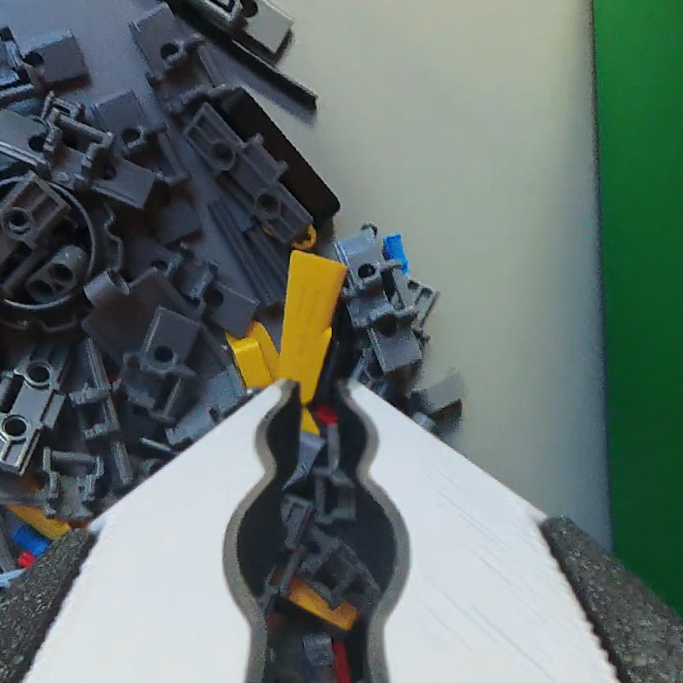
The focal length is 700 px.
[request] Give the depth of the point at (72, 390) relative to the camera. I need it in metres. Return JSON.
[reply] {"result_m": 0.180}
[request] Compute the norm of the vector from the point at (492, 287) to the point at (357, 679). I need it in metres. Return JSON.
[reply] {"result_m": 0.120}
[request] What's the range from the camera to the point at (492, 287) (metres)? Return JSON.
[reply] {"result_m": 0.211}
[request] Check which of the point at (543, 38) and the point at (653, 227) is farther from the camera. Return JSON.
[reply] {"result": "point at (543, 38)"}
[request] Between the point at (543, 38) and the point at (569, 292), how far is it (metres)? Return JSON.
[reply] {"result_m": 0.071}
[request] Tell me how far into the scene the point at (110, 80) sits, measured from the camera. I need it in metres. Return JSON.
[reply] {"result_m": 0.193}
[request] Say the depth of the point at (357, 679). I need it in metres. Return JSON.
[reply] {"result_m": 0.191}
